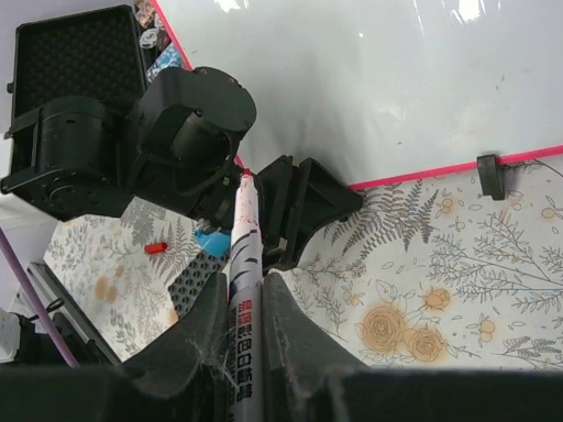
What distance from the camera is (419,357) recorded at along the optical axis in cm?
40.0

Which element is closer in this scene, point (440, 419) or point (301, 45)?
point (440, 419)

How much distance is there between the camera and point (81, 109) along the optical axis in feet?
1.10

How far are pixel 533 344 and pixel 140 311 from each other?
0.50 m

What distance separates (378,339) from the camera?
0.43 metres

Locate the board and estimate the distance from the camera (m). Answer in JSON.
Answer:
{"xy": [396, 63], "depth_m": 0.379}

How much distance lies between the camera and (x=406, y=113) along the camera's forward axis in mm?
394

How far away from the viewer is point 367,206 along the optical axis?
476 mm

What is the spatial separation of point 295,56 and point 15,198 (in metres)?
0.26

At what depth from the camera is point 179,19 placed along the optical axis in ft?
1.50

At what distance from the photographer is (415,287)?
0.42 metres

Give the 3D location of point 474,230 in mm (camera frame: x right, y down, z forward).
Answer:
(159, 16, 403)

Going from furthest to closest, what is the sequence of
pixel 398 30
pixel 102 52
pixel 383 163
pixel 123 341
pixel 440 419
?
pixel 102 52, pixel 123 341, pixel 383 163, pixel 398 30, pixel 440 419

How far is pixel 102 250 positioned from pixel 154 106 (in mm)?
537

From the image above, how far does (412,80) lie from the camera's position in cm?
37.8

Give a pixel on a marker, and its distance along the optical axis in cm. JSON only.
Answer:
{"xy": [243, 239], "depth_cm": 14.7}

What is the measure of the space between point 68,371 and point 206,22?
0.46m

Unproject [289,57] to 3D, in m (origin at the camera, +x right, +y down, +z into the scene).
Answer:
(0.006, -0.135, 0.425)

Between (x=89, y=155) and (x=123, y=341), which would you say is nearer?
(x=89, y=155)
